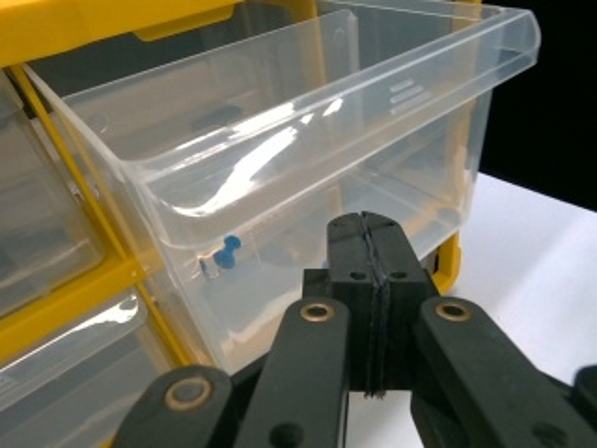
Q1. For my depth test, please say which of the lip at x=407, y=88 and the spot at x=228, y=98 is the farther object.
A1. The spot at x=228, y=98 is farther.

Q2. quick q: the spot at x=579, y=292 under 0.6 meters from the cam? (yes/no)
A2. yes

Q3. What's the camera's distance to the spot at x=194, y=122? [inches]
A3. I'd say 5.7 inches.

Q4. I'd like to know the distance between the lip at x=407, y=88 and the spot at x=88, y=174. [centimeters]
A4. The distance is about 11.4 centimeters.

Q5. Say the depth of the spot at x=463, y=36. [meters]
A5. That's 0.098 meters.

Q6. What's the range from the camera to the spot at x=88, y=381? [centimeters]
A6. Roughly 19.2 centimeters.

